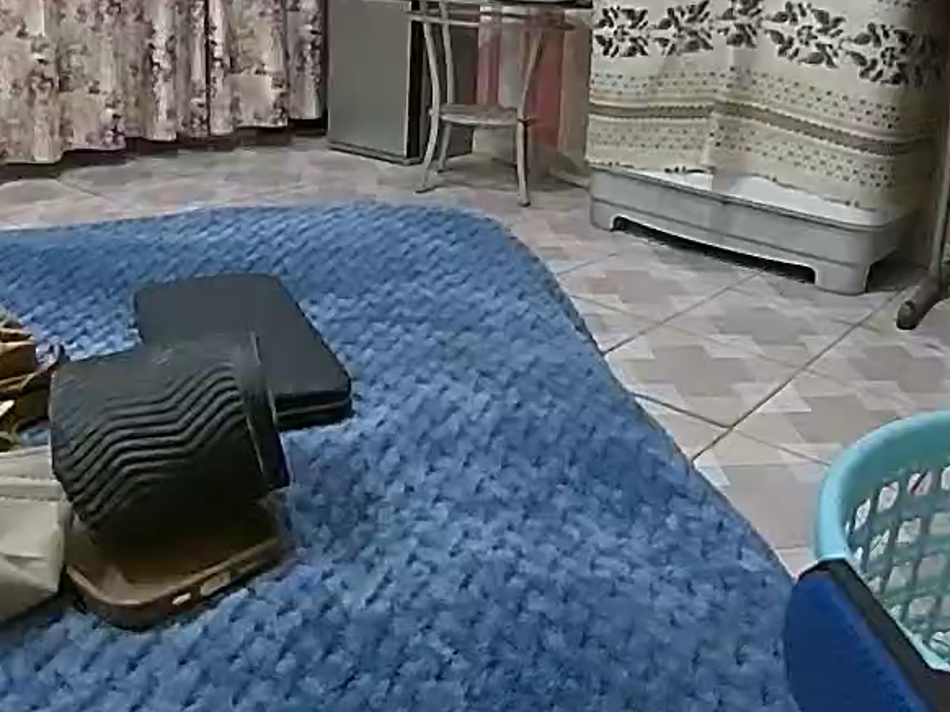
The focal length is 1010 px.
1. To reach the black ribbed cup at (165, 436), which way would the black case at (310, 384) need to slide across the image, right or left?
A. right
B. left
B
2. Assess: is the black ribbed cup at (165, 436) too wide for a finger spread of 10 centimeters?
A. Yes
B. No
B
